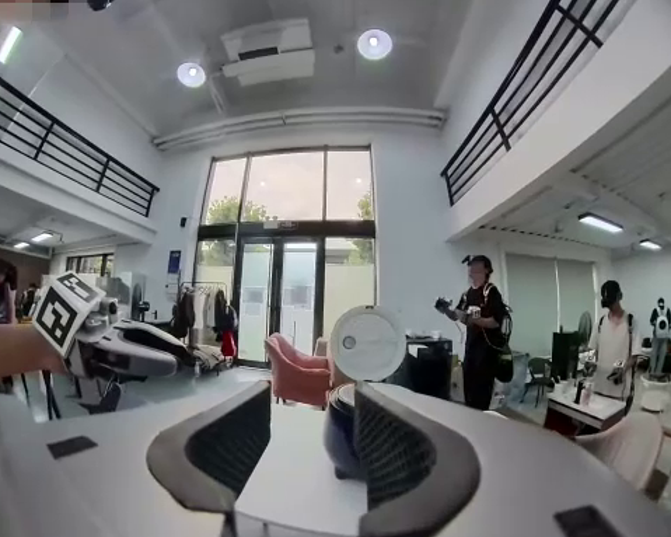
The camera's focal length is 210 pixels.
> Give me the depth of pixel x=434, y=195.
3.74 meters
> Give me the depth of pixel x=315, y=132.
4.08 meters
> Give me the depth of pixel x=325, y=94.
3.76 meters
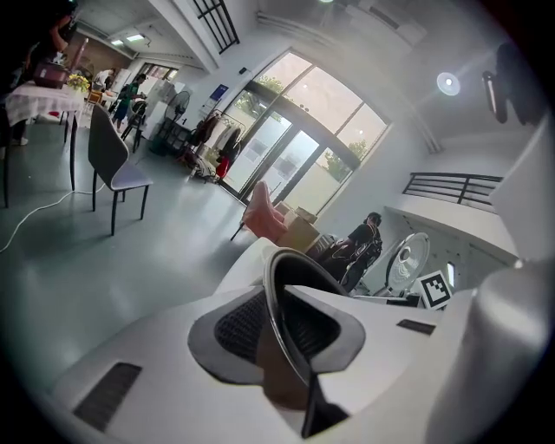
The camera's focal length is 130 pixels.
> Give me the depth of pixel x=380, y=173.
2.63 meters
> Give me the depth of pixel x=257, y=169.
3.06 meters
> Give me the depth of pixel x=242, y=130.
2.62 meters
